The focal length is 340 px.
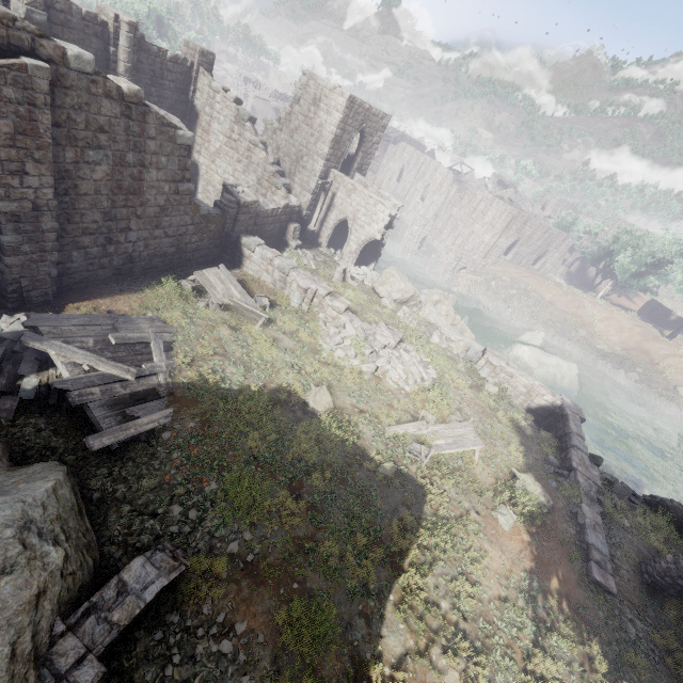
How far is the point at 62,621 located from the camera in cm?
511

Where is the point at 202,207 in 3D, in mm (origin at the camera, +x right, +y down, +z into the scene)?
(-6133, -5898, 15039)

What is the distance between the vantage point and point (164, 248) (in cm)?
1474

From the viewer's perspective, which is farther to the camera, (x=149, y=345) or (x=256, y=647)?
(x=149, y=345)

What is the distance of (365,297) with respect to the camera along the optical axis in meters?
20.7

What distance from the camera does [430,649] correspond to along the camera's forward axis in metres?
7.34

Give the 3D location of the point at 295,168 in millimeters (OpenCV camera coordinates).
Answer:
(-3445, -12870, 25344)

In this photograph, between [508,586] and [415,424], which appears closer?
[508,586]

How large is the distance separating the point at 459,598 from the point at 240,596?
17.4 feet

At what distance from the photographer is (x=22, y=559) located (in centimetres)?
501

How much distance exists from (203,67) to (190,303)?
1671 centimetres

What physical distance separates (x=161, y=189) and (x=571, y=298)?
46.6m

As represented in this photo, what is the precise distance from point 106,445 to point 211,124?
21404 millimetres

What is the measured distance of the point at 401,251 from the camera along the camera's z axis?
4769cm

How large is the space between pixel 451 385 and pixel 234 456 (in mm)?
10961

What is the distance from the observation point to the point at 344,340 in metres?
15.5

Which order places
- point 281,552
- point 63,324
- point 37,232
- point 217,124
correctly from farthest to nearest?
point 217,124, point 37,232, point 63,324, point 281,552

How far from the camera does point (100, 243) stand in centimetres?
1218

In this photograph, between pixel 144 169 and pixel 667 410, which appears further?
pixel 667 410

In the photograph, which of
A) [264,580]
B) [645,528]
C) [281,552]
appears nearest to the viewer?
[264,580]

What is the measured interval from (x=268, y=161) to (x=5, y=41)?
46.9ft

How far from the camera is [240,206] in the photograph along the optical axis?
1670cm

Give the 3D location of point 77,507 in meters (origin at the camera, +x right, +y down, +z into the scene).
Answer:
(-5.15, 3.23, 6.66)
